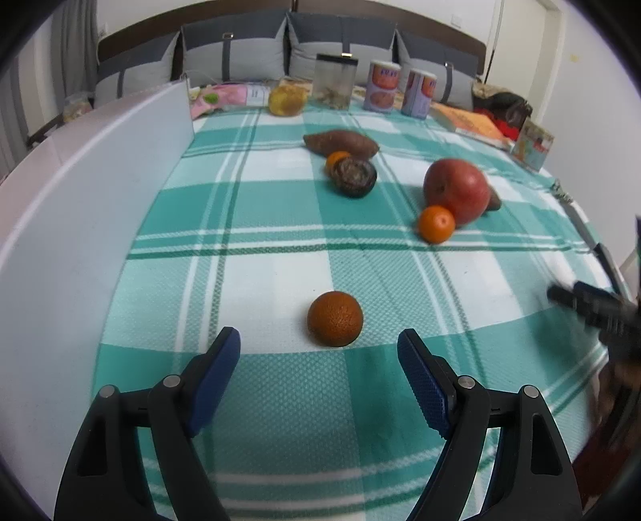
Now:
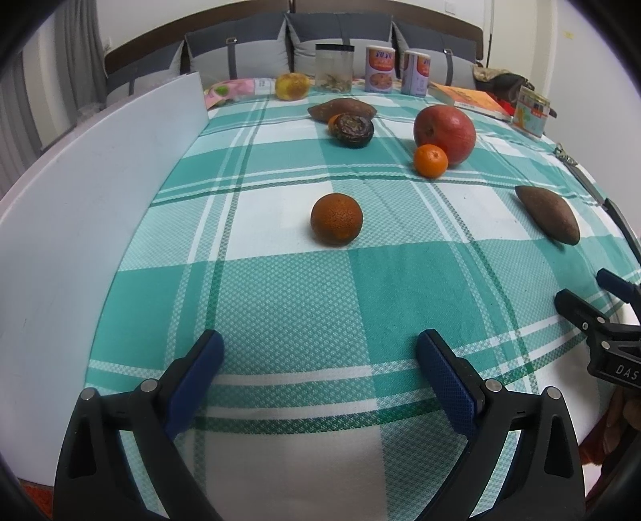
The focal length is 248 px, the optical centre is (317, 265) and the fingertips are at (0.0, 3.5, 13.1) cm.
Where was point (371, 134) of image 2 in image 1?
[373, 183]
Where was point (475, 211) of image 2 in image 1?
[474, 290]
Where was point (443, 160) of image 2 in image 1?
[450, 226]
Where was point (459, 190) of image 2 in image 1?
[461, 262]
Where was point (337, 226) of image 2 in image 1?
[336, 334]
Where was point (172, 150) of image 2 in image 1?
[153, 180]
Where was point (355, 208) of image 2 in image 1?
[355, 311]
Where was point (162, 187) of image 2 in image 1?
[140, 231]
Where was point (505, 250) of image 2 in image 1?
[497, 337]
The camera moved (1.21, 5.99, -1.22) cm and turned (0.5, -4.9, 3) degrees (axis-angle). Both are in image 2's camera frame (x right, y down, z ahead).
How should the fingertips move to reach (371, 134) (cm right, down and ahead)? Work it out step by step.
In image 1: (373, 183)
Lens distortion: too large to triangulate
Depth by eye ≈ 23.6 cm
Right of the camera ≈ 5.8 cm
Down from the camera ≈ -14.0 cm
Offset = (right, down, depth) - fingertips = (5.8, -14.0, 23.6) - (0.0, 3.5, 13.1) = (5.8, -17.5, 10.5) cm
Would closing now pinch that exact spot? no
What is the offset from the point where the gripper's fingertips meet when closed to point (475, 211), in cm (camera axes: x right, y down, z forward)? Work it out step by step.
In image 1: (474, 290)
Lens distortion: too large to triangulate
Depth by eye ≈ 17.5 cm
Right of the camera ≈ 13.3 cm
Down from the camera ≈ -4.5 cm
Offset = (right, down, depth) - fingertips = (13.3, -4.5, 17.5) - (0.0, 3.5, 13.1) = (13.3, -8.0, 4.4) cm
Would closing now pinch that exact spot? no
